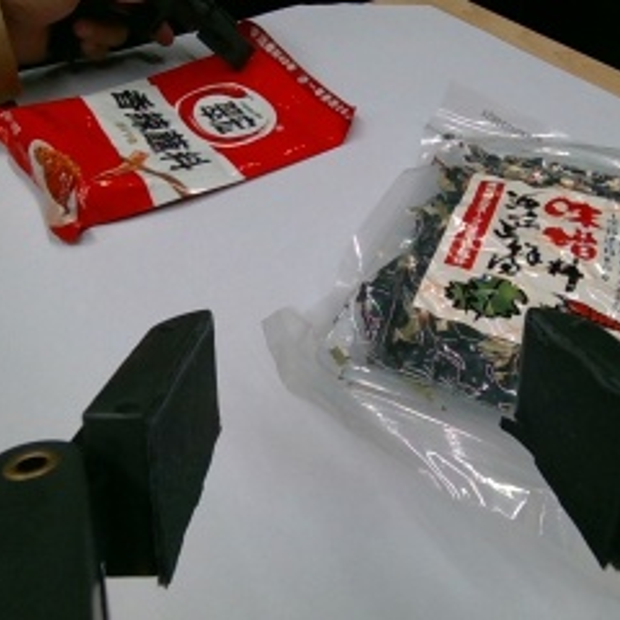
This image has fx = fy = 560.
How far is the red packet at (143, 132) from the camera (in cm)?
38.1
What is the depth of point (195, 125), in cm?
38.0
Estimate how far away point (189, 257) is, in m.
0.301
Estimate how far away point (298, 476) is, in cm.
21.6
